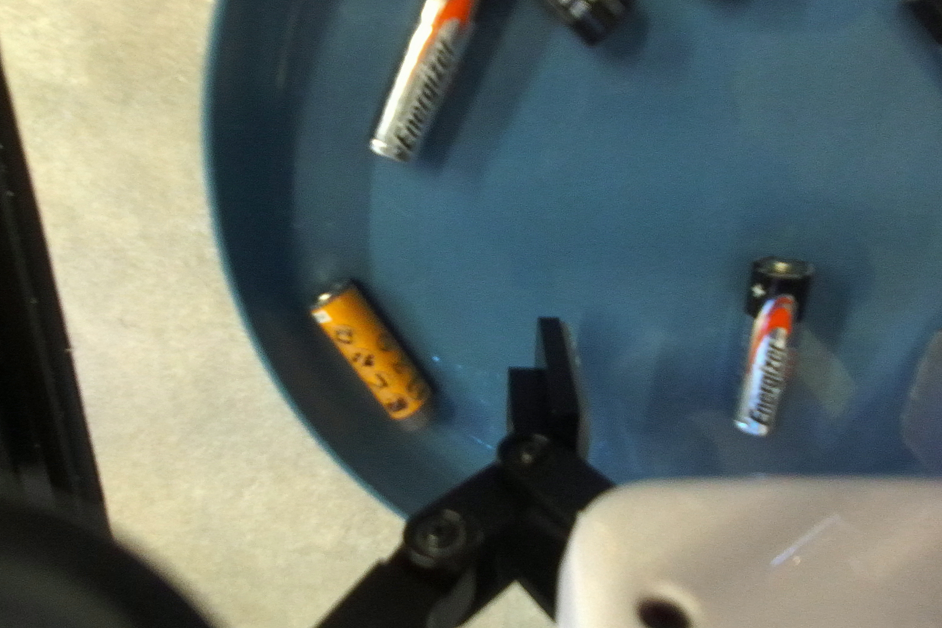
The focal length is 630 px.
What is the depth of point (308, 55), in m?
0.151
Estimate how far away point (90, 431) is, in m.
0.220
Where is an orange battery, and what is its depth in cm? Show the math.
Pixel: (375, 355)
Edges: (328, 292), (417, 413)
Span in the image = √((417 − 328)² + (413 − 292)²) = 150 px
True span ≈ 4.4 cm
Depth = focal length × true span / span in the image = 630 × 4.4 / 150 = 18.5 cm
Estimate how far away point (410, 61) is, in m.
0.140
